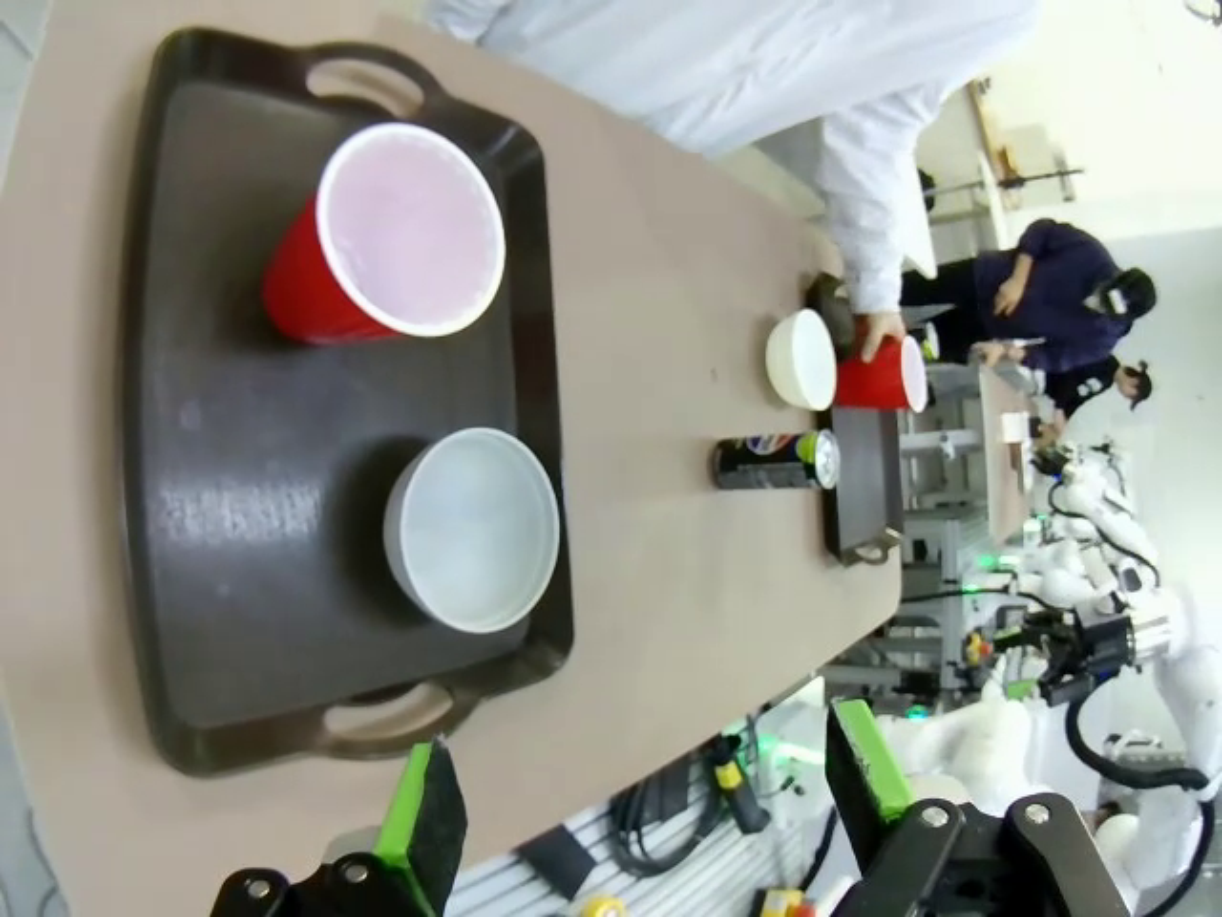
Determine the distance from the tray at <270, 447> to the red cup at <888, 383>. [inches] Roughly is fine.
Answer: 30 in
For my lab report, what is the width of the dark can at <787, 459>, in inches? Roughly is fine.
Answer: 2 in
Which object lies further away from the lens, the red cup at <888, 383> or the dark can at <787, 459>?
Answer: the red cup
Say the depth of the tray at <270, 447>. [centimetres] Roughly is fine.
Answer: 35 cm
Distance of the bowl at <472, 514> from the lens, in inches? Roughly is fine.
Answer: 17 in
